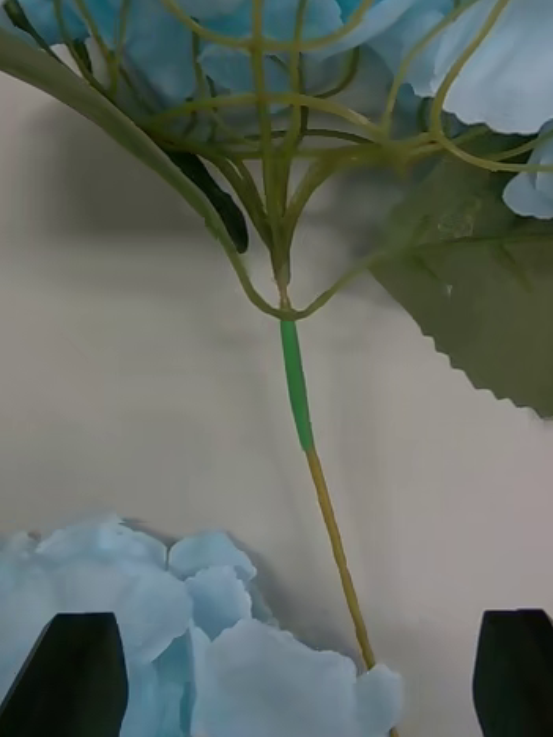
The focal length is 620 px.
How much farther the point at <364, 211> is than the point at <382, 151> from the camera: 3.1 centimetres.
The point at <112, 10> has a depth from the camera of 11.5 centimetres.
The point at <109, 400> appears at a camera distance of 18.4 centimetres.
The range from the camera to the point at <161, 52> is 12.1 centimetres.
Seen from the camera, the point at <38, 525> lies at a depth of 19.6 centimetres.
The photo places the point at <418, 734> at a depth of 18.3 centimetres.
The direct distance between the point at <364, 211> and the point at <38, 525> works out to 13.7 centimetres.
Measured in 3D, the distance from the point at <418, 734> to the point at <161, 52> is 19.0 centimetres.
